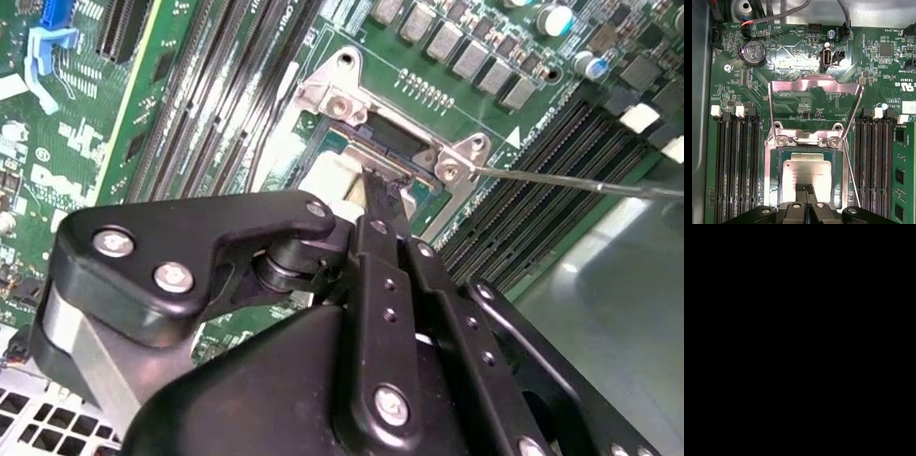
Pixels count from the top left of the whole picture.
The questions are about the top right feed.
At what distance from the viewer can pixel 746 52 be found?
162 mm

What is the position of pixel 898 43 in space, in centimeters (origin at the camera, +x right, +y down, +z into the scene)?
(8.9, -6.5, 17.8)

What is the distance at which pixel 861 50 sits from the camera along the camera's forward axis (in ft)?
0.58

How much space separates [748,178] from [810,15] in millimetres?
169

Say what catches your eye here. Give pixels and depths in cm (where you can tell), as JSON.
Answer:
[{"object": "green circuit board", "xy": [785, 56], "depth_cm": 17.1}, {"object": "big square cut-out", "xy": [815, 87]}, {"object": "thin wire locking lever", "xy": [851, 175]}]

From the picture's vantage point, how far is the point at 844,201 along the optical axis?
0.17 metres

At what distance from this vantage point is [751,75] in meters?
0.17

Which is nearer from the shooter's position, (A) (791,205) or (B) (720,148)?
(A) (791,205)

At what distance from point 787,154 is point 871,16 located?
0.16m

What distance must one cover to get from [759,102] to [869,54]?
0.11m

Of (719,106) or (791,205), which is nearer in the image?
(791,205)

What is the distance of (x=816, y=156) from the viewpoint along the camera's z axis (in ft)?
0.53

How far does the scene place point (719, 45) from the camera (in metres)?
0.16

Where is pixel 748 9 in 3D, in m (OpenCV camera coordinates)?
(-0.057, -0.104, 0.185)

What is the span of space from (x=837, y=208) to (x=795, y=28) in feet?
0.56

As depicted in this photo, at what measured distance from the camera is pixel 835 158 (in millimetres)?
167

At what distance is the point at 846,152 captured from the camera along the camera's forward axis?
16.5cm
